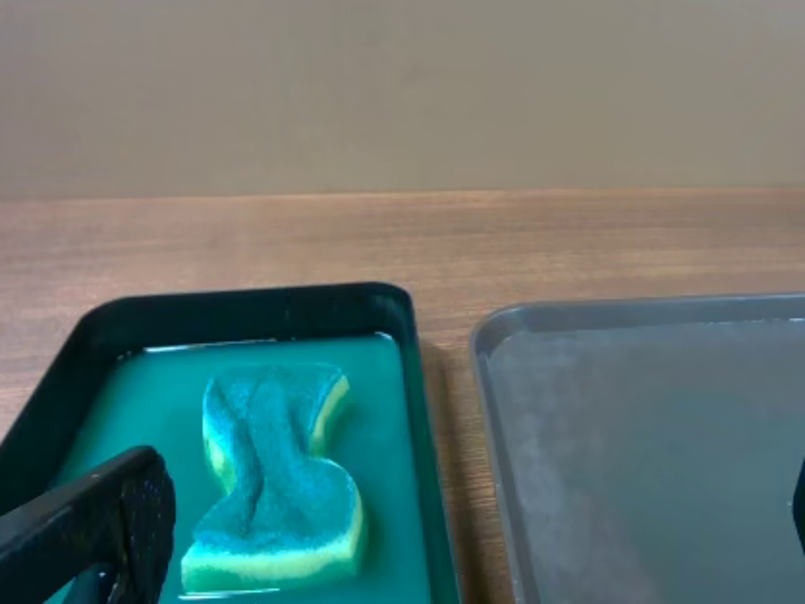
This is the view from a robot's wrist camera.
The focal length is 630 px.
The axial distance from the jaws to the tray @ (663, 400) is 21.9 cm.
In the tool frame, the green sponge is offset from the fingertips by 7.9 cm to the left, 13.0 cm down and 9.9 cm forward.
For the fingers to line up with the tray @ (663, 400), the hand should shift 10.3 cm to the right.
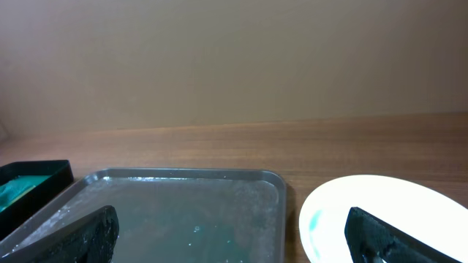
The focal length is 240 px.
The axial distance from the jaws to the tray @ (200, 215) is 19.4 cm.
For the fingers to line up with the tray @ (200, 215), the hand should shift 4.7 cm to the left.
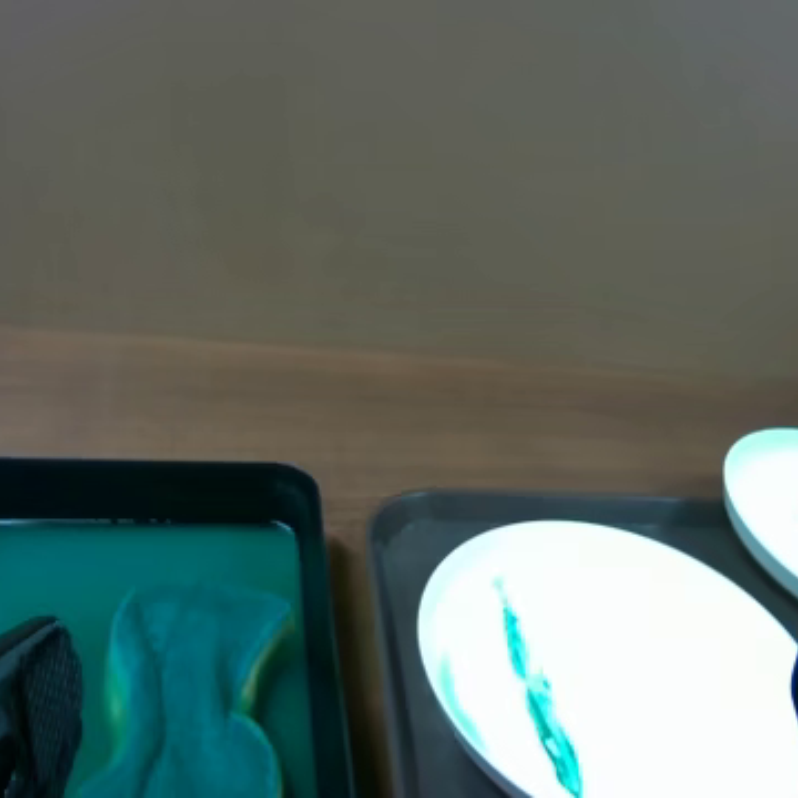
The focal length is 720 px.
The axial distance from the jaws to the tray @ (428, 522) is 27.4 cm.
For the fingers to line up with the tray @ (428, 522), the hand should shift 0.6 cm to the left.
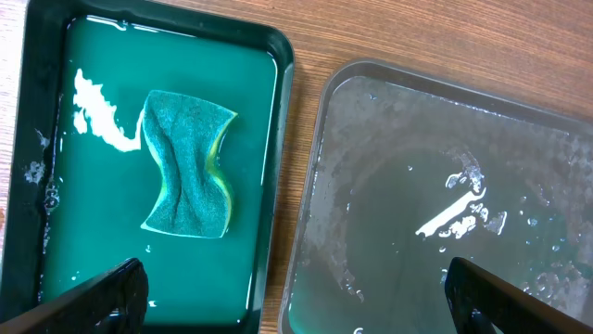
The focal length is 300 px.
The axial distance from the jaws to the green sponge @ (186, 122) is 15.4 cm.
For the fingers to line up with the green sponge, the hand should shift 8.6 cm to the left.
